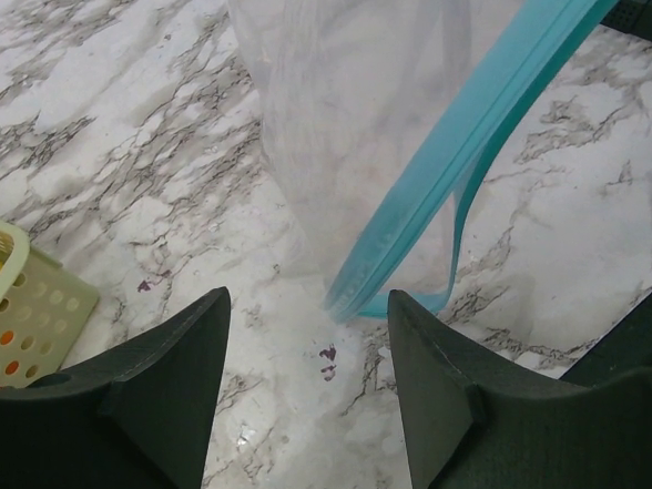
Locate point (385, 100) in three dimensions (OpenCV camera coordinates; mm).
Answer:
(45, -110, 332)

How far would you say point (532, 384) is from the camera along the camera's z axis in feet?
0.23

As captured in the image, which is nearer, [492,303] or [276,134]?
[492,303]

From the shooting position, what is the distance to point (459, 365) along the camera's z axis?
8.2 centimetres

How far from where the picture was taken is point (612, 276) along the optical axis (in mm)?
262

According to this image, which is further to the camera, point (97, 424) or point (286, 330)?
point (286, 330)

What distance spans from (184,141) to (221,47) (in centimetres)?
10.4

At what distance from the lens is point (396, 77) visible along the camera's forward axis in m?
0.34

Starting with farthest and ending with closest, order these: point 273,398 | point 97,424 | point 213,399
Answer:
point 273,398, point 213,399, point 97,424

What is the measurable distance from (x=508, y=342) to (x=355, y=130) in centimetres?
18.0

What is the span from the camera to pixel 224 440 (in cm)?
25.0

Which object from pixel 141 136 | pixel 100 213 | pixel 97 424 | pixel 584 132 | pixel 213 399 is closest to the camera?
pixel 97 424

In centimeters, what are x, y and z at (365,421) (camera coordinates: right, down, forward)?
(2.2, 10.1, 24.5)

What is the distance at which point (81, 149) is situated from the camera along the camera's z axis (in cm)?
35.7

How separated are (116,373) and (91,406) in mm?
17

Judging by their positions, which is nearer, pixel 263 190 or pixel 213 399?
pixel 213 399

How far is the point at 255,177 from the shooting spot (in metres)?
0.32

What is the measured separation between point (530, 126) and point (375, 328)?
7.34 inches

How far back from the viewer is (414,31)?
1.154ft

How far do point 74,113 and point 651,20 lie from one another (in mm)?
468

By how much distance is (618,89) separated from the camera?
1.040 feet

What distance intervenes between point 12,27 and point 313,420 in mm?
485

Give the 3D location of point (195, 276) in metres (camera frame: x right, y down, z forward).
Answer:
(-0.089, 0.022, 0.296)
